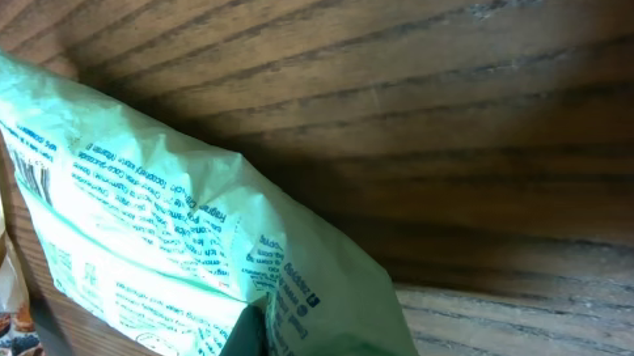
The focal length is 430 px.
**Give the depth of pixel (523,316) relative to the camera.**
Roughly 8.5 cm.

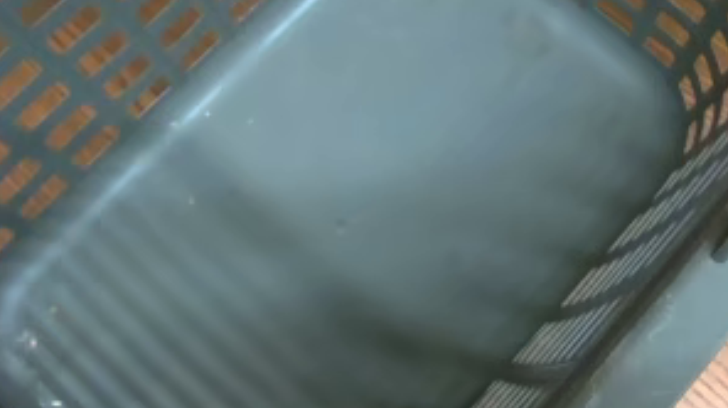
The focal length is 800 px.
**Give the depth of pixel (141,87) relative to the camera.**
Roughly 44.0 cm.

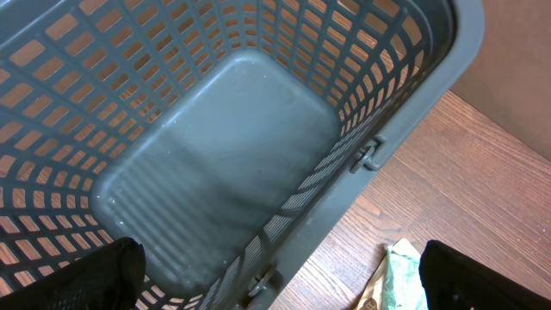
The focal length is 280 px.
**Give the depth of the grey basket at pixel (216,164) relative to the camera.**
Roughly 42.9 cm.

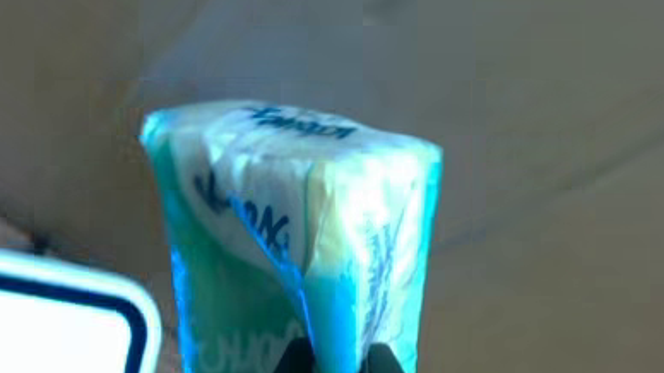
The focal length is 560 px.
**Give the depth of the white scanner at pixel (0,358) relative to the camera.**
Roughly 18.5 cm.

